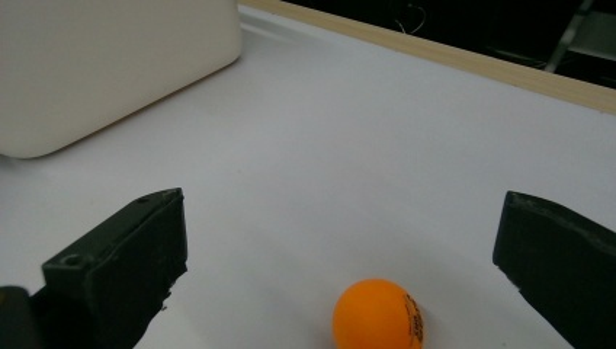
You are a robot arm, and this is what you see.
Query: Can you estimate how far point (x=21, y=114) is from point (x=150, y=42), in cm?
Result: Around 10.8 centimeters, point to point.
Query: What's the camera depth reading for point (x=302, y=230), in cm?
Result: Roughly 20.0 centimeters from the viewpoint.
Query: Depth to point (x=150, y=42), please. (Unit: cm)
Result: About 26.7 centimeters.
Query: Depth of point (x=19, y=261) from the viewer, in cm?
Result: About 19.4 centimeters.
Query: Given point (x=100, y=233) and point (x=455, y=101), return the one closer to the camera.
Result: Point (x=100, y=233), I think.
Query: Point (x=552, y=176) — depth, in cm?
Result: Point (x=552, y=176) sits about 22.0 centimeters away.
Query: Could you work out the distance between point (x=455, y=101) and point (x=100, y=233), in cm?
Result: The distance is about 29.5 centimeters.
Query: Based on this photo, what's the distance between point (x=19, y=261) and point (x=552, y=176), in cm?
Result: Around 35.5 centimeters.
